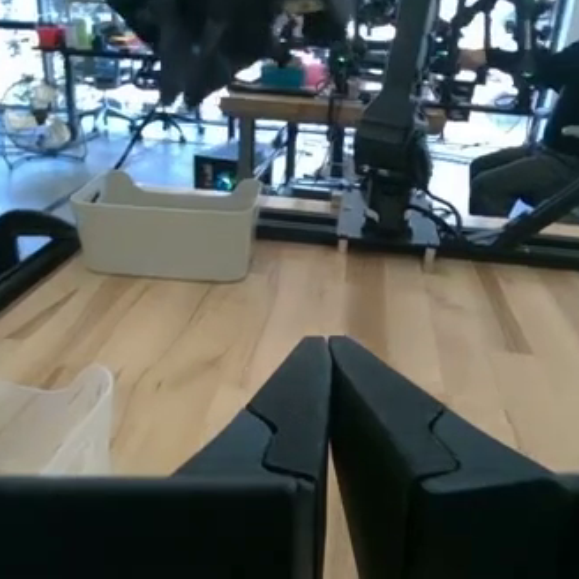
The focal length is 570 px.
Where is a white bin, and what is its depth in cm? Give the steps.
Pixel: (157, 233)
Edges: (77, 220), (253, 232)
Size in pixels = sqrt((253 - 77)**2 + (232 - 220)**2) = 176 px
Actual size ~ 18.6 cm
Distance = focal length * actual size / size in pixels = 570 * 18.6 / 176 = 60.2 cm
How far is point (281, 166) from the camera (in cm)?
298.1
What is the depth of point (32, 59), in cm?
390.4
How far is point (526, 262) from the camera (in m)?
0.701
